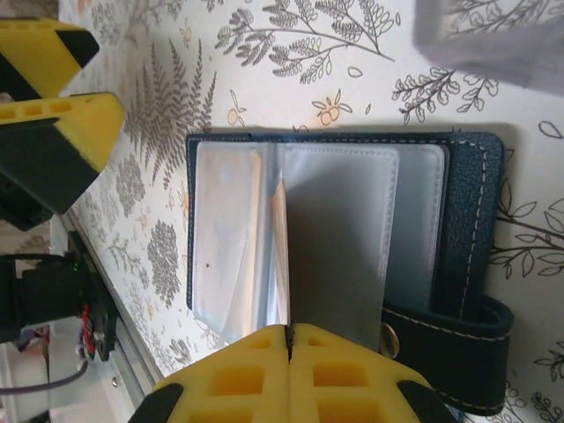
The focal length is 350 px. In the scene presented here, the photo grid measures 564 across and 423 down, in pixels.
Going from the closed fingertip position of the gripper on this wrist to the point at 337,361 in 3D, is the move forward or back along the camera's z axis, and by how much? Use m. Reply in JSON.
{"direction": "back", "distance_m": 0.023}

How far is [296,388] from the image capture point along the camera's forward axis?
0.06m

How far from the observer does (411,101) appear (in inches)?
4.04

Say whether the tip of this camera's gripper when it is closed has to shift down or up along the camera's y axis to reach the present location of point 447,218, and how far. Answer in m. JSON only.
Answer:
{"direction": "up", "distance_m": 0.034}

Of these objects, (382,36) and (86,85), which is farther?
(86,85)

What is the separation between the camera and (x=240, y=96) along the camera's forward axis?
168 mm

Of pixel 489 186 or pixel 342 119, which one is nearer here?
pixel 489 186

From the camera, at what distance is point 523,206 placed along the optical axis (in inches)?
3.25

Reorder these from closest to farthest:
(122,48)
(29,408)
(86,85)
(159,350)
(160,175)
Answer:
(160,175), (159,350), (122,48), (86,85), (29,408)

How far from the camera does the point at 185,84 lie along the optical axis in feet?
0.69

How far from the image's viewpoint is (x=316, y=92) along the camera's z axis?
13.1 centimetres

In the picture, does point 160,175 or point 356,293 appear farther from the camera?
point 160,175

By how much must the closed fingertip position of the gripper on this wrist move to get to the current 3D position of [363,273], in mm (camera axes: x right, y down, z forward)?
(23, -17, 11)

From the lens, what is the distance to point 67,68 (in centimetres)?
24.6

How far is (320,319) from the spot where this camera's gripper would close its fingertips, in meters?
0.03

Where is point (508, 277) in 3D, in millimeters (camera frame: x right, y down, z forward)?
(56, 17, 86)

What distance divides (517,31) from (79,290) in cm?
44.8

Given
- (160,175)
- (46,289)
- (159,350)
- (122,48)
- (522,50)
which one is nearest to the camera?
(522,50)

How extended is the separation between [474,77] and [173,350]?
24.5 cm

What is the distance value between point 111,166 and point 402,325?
0.33 meters

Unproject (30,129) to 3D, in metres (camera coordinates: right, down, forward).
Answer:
(-0.115, -0.037, 0.154)

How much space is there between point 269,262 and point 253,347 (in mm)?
68

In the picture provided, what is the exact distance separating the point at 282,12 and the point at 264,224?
89 mm

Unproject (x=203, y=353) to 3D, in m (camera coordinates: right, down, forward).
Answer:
(-0.050, 0.088, 0.211)

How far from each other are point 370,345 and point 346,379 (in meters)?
0.03

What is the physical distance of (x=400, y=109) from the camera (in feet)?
0.35

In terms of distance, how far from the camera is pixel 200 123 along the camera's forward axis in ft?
0.65
